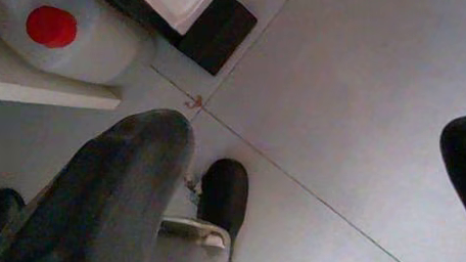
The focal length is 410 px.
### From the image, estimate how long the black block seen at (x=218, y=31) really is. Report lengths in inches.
4.4 inches.

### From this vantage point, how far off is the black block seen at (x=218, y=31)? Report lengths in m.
0.636 metres.

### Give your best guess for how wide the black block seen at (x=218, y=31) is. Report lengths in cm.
7.1 centimetres.

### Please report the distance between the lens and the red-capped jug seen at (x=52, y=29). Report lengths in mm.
416 millimetres.

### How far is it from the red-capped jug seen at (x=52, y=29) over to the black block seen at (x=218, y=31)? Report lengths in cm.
25.8 centimetres.

